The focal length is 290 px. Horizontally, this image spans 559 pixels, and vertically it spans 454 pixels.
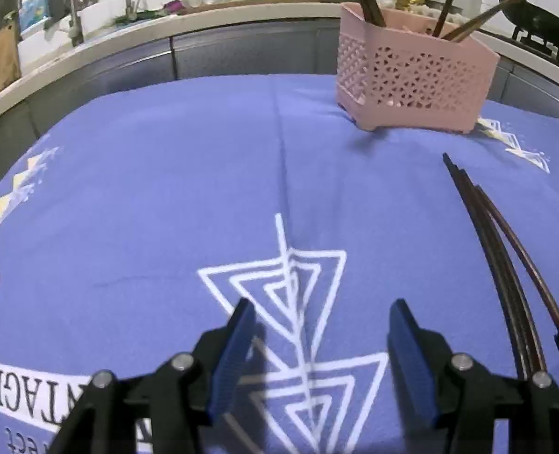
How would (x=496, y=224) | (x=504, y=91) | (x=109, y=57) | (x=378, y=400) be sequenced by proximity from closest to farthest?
1. (x=378, y=400)
2. (x=496, y=224)
3. (x=109, y=57)
4. (x=504, y=91)

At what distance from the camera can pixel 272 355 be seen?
0.12 meters

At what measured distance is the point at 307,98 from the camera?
0.31 meters

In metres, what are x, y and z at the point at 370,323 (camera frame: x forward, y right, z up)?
(0.133, 0.045, -0.049)

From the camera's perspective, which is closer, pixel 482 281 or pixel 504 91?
pixel 482 281

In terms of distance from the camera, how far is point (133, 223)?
0.19 metres

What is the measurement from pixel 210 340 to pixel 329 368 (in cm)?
6.1

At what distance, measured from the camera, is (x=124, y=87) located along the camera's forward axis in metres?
0.54

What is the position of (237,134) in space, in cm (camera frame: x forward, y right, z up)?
(25.6, -4.1, 8.5)

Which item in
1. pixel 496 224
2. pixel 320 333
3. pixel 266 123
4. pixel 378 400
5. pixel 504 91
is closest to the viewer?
pixel 378 400

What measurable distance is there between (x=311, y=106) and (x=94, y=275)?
260mm

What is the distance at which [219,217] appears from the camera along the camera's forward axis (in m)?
0.18

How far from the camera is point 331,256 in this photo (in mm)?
161

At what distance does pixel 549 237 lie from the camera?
15.9 centimetres

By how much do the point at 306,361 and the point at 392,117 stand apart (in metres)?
0.23

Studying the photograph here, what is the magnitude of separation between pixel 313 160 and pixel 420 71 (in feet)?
0.45

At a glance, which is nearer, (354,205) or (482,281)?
(482,281)

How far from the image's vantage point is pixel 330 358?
0.12 meters

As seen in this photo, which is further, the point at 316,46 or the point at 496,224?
the point at 316,46

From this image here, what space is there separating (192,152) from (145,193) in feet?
0.19

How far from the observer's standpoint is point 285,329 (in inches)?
5.25

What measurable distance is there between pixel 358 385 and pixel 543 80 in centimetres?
80.6

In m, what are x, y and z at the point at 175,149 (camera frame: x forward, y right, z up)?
(0.245, -0.096, 0.070)
